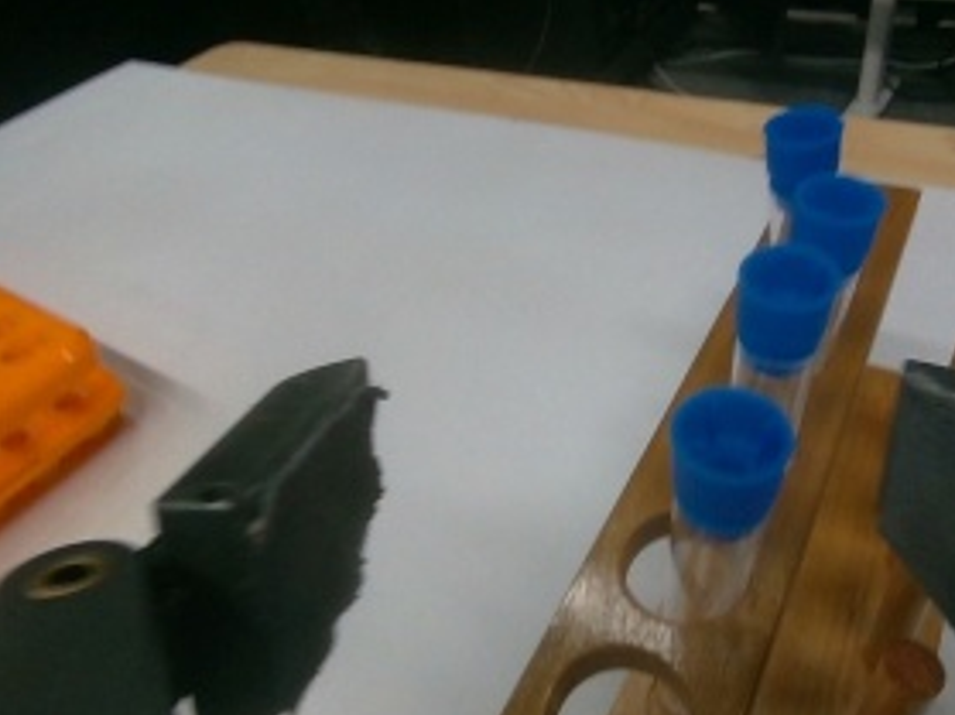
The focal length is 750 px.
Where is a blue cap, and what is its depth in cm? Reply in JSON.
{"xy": [734, 439], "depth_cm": 10.3}
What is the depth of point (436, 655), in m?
0.216
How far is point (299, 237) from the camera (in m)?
0.393
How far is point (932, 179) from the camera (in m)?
0.390
